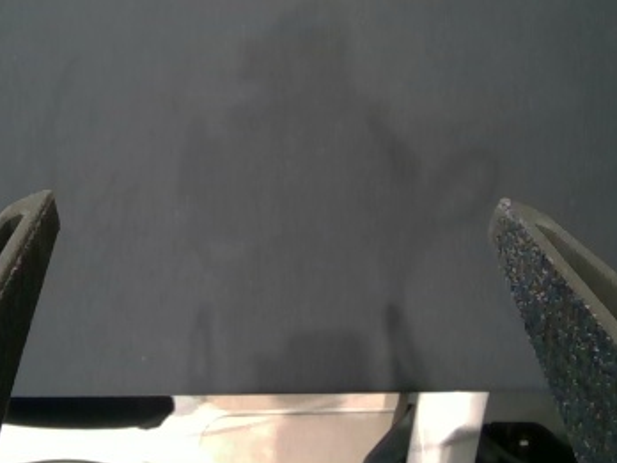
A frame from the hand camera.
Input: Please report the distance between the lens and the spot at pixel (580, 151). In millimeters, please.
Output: 328 mm
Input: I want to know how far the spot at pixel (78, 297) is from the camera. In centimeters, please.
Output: 32.1 cm
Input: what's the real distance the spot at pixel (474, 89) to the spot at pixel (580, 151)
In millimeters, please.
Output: 64 mm
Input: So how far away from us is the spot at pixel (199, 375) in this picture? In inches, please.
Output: 12.4 in
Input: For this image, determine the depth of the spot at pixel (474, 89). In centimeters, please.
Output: 33.3 cm
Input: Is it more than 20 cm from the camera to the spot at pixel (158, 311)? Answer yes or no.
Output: yes
